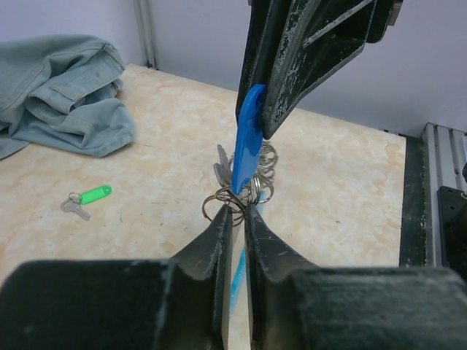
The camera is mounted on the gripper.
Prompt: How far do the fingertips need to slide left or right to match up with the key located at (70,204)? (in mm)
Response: left 242 millimetres

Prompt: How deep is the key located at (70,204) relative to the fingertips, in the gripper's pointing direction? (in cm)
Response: about 14.6 centimetres

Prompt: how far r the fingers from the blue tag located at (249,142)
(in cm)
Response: about 5.1 centimetres

